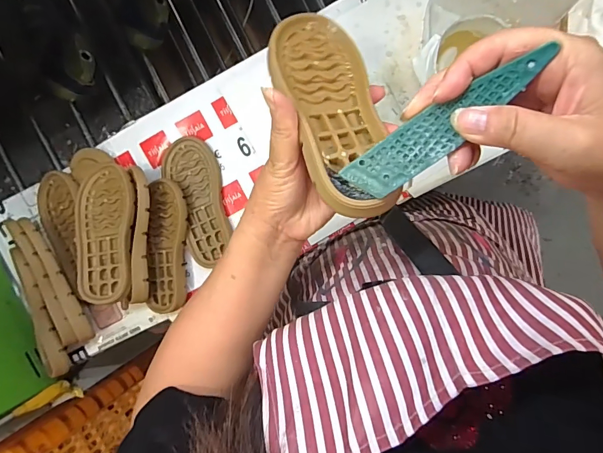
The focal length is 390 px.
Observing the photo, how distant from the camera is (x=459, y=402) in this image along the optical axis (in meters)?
0.213

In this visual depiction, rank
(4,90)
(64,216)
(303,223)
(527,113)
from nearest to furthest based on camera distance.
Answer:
(527,113) → (303,223) → (64,216) → (4,90)

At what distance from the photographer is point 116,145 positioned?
0.569m

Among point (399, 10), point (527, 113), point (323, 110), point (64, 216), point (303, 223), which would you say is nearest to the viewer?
point (527, 113)

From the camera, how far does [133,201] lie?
20.51 inches

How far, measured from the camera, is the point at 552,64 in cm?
17.9

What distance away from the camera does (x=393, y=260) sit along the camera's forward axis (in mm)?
346

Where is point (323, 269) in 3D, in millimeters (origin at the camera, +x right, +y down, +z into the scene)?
(24, 45, 407)

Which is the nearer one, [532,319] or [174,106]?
[532,319]

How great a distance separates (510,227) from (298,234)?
0.537 m

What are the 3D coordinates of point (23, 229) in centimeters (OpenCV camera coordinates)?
(-34.3, 0.5, 52.6)

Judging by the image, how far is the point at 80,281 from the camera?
1.678ft

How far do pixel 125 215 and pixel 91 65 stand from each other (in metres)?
0.228

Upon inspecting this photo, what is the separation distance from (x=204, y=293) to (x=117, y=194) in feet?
0.897

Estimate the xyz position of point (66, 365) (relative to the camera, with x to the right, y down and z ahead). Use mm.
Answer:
(-317, 189, 566)

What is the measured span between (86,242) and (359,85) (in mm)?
414

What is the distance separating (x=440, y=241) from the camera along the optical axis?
370 millimetres

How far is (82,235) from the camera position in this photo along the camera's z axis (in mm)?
534

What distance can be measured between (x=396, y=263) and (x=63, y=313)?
0.442 meters

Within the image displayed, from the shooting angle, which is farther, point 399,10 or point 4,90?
point 4,90

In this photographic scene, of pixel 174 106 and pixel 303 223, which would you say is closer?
pixel 303 223

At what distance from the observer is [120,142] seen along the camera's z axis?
568 millimetres

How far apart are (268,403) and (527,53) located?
23.7cm
